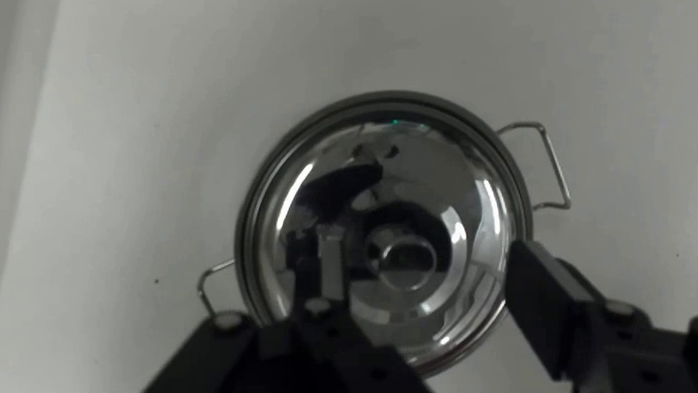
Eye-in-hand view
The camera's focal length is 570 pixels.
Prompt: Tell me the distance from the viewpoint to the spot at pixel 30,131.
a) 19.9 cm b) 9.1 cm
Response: a)

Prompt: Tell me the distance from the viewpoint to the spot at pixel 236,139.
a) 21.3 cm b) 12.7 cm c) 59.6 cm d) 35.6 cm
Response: a)

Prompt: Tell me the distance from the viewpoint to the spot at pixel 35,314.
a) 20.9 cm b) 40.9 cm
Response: a)

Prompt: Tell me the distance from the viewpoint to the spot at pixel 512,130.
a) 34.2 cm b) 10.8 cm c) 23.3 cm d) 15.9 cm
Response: c)

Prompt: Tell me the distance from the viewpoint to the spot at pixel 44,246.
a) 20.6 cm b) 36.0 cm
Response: a)

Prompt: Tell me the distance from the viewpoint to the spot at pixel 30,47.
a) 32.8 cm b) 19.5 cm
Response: b)

